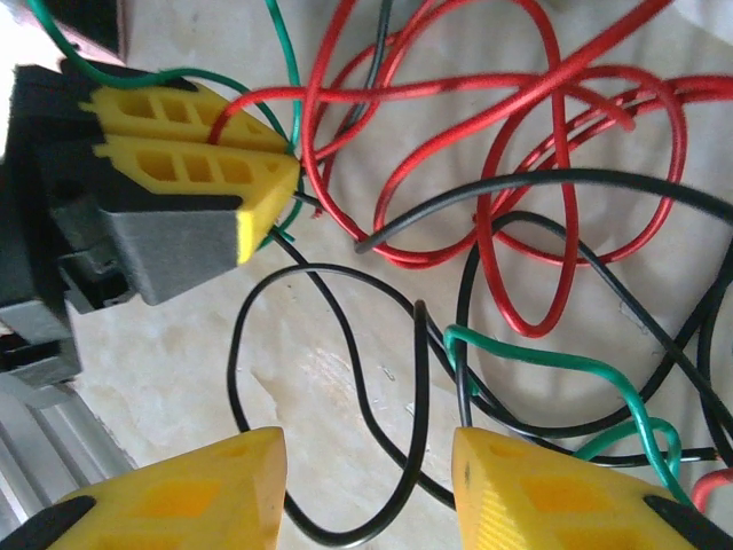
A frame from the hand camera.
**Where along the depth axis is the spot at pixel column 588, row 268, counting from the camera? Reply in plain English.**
Measured from the camera, the spot at pixel column 588, row 268 is 146 millimeters away.

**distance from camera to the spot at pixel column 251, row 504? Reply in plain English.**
Measured from the camera, the spot at pixel column 251, row 504 is 68 millimeters away.

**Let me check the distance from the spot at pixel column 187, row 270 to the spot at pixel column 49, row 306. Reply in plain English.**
The distance separating the spot at pixel column 187, row 270 and the spot at pixel column 49, row 306 is roughly 48 millimeters.

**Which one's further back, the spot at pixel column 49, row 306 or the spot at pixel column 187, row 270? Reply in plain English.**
Comparing the spot at pixel column 49, row 306 with the spot at pixel column 187, row 270, the object at greater depth is the spot at pixel column 187, row 270.

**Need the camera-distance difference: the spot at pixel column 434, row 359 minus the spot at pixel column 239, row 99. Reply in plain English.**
From the viewpoint, the spot at pixel column 434, row 359 is farther than the spot at pixel column 239, row 99 by approximately 27 millimeters.

